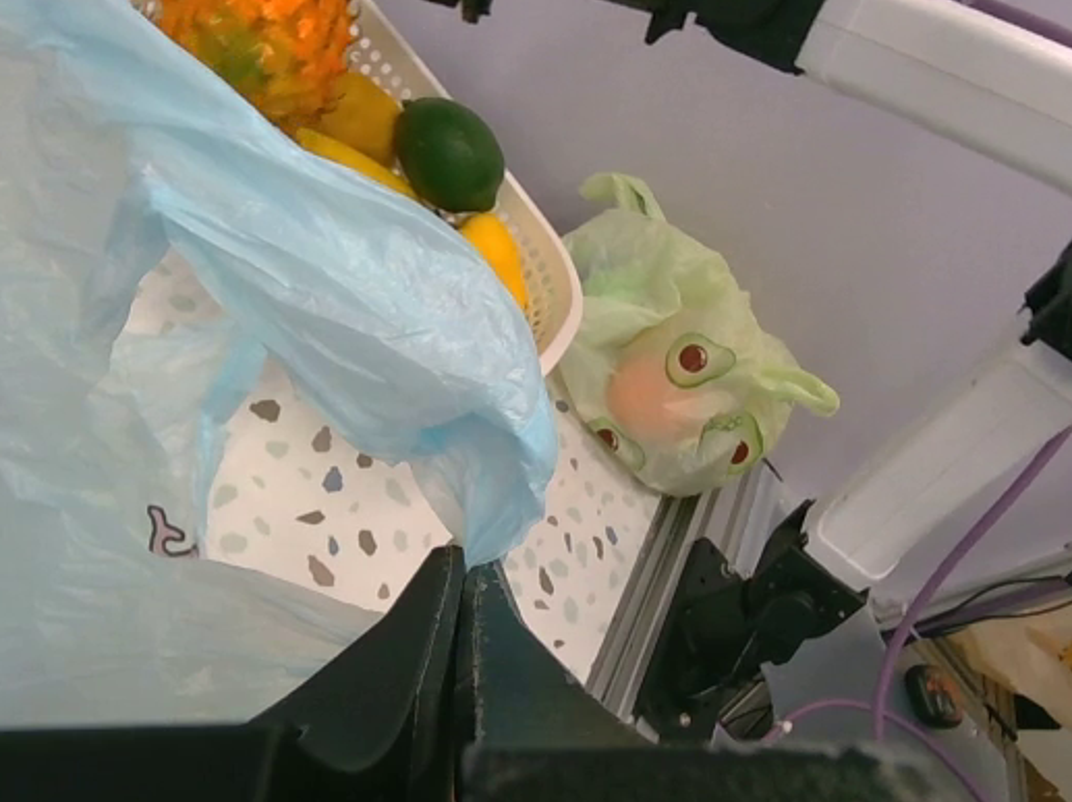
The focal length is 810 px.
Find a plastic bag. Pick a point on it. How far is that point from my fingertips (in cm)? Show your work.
Where the fingertips would meet: pixel (464, 565), depth ≈ 14.8 cm
Plastic bag: pixel (672, 371), depth ≈ 64.9 cm
Ahead = object depth - fingertip depth = 64.9 - 14.8 = 50.1 cm
Right of the fingertips ≈ 14.0 cm
Down from the fingertips ≈ -7.2 cm
Straight-line distance = √(ahead² + right² + down²) = √(50.1² + 14.0² + (-7.2)²) = 52.5 cm
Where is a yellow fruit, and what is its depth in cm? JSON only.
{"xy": [363, 115], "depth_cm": 55.8}
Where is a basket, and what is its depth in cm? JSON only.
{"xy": [540, 247], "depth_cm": 61.7}
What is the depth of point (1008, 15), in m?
0.39
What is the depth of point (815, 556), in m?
0.54
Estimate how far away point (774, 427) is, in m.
0.71
